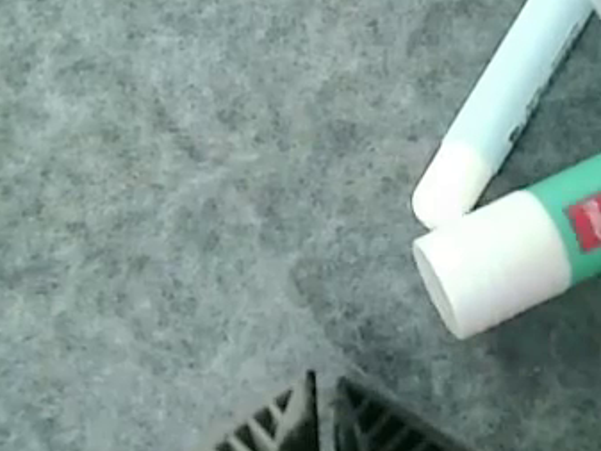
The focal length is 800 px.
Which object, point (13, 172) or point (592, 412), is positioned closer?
point (592, 412)

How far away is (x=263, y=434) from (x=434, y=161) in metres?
0.08

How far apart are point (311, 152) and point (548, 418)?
7.7 cm

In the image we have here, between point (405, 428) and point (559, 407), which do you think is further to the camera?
point (559, 407)

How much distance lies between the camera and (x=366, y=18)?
0.19 metres

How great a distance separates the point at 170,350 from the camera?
17.6 cm

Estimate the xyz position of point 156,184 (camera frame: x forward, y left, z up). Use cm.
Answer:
(18.7, 3.2, 0.9)

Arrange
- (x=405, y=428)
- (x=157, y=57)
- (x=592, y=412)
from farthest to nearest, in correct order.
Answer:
(x=157, y=57) > (x=592, y=412) > (x=405, y=428)

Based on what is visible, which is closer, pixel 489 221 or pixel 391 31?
pixel 489 221

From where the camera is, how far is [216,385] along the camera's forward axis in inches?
6.77

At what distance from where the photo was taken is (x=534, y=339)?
0.16 m

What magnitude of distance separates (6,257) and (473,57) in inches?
4.45

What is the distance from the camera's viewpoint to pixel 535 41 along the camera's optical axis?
0.16 m

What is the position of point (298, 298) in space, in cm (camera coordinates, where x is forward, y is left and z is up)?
(17.3, 0.0, -1.6)

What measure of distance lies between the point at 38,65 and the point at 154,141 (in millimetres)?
36

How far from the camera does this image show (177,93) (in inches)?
7.57

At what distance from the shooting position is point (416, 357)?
164 millimetres

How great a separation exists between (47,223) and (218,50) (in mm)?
55

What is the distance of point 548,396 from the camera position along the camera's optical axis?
0.508 feet

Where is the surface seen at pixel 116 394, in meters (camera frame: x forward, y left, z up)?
(0.177, 0.039, -0.036)

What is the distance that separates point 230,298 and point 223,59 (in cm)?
5.6

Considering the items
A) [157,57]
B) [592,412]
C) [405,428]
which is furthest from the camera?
[157,57]

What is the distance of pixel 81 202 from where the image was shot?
7.50 inches
